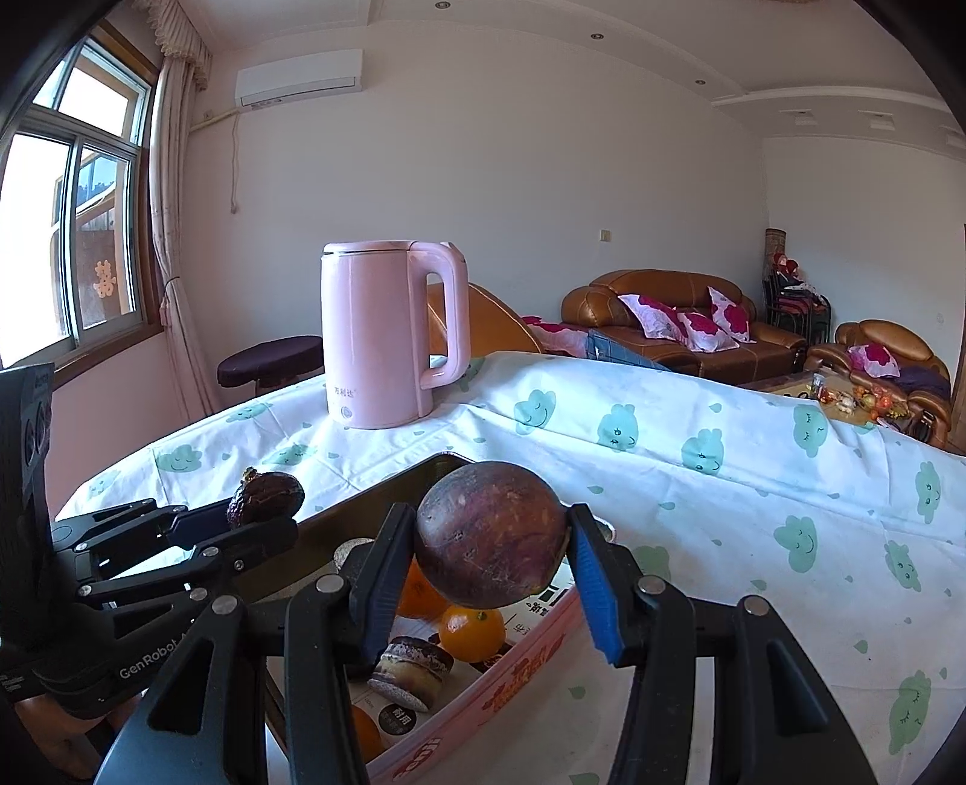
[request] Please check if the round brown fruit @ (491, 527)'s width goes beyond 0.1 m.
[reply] no
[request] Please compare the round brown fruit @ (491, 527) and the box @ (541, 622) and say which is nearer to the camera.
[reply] the round brown fruit
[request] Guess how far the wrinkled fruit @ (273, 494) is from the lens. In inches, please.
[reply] 5.7 in
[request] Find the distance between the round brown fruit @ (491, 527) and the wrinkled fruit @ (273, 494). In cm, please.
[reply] 10.7 cm
